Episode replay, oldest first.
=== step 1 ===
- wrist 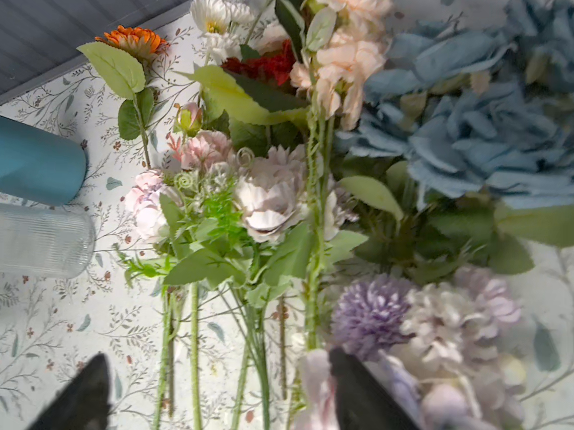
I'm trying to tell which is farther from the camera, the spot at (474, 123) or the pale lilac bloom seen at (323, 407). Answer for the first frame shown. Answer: the spot at (474, 123)
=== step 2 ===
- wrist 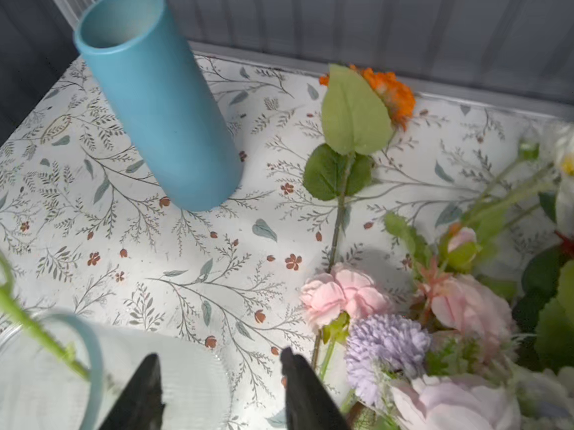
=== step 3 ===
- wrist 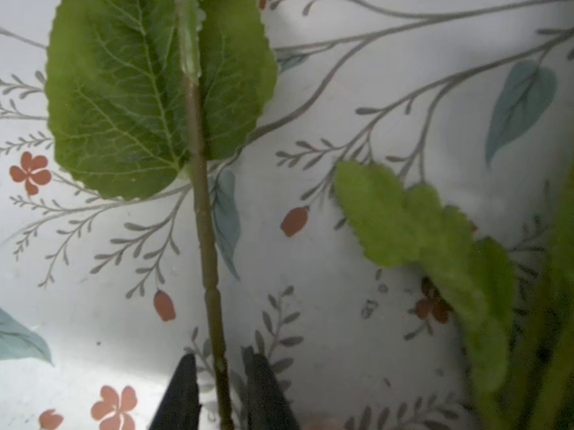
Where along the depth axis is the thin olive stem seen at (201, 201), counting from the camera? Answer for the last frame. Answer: That's 0.096 meters.
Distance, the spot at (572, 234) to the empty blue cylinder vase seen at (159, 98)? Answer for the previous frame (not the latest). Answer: Roughly 0.310 meters.
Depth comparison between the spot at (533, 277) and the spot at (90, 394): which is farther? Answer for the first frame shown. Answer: The spot at (533, 277), it's more distant.
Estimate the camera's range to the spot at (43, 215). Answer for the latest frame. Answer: 0.103 meters, roughly.
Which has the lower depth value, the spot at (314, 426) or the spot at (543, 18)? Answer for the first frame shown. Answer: The spot at (314, 426) is in front.
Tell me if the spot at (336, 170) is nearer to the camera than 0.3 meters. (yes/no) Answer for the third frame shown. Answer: Yes
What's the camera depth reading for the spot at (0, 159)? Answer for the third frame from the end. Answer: Around 0.339 meters.
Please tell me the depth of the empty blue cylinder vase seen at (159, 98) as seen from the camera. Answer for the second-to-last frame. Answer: The empty blue cylinder vase seen at (159, 98) sits about 0.235 meters away.
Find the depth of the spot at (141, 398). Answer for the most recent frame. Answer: Its depth is about 0.109 meters.
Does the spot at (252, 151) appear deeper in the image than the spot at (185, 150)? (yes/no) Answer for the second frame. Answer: Yes
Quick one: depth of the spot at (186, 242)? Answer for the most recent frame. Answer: It's 0.108 meters away.
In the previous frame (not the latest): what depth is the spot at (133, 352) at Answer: About 0.163 meters from the camera.
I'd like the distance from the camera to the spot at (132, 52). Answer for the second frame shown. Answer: Approximately 0.200 meters.
